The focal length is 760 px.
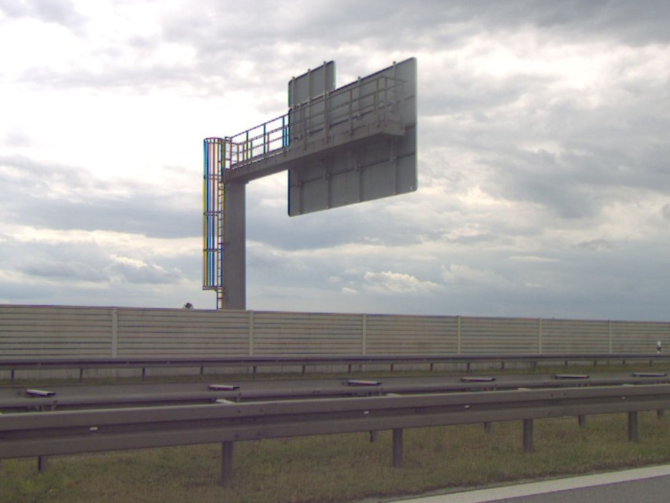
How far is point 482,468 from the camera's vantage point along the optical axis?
24.4ft

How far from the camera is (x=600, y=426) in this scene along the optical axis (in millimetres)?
10675

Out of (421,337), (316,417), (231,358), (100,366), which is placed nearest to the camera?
(316,417)

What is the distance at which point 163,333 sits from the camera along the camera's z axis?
78.0 ft

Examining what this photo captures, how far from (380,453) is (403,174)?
14.5 meters

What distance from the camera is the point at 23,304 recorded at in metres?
21.0

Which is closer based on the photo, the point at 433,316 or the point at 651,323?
the point at 433,316

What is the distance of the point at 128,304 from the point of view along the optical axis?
2307cm

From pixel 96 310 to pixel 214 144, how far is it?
7.81 m

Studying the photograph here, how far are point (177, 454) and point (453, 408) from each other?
2751 millimetres

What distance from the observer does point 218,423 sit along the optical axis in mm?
5954

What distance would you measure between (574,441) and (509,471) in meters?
1.94

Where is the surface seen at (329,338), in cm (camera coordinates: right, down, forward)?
(-22, 303, 2795)

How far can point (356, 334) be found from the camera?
2876cm

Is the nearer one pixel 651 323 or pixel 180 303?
pixel 180 303

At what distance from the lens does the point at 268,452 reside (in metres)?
7.54

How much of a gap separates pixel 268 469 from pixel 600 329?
33.8 meters

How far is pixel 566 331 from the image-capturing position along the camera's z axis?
3660 centimetres

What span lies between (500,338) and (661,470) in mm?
26194

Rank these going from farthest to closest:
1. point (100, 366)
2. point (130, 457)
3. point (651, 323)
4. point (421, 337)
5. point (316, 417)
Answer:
point (651, 323)
point (421, 337)
point (100, 366)
point (130, 457)
point (316, 417)

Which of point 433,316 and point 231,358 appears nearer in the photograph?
point 231,358

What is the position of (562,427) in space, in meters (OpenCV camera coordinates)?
(2.88, 2.20, 10.31)

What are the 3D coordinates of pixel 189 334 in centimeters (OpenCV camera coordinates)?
(-476, 257, 2435)
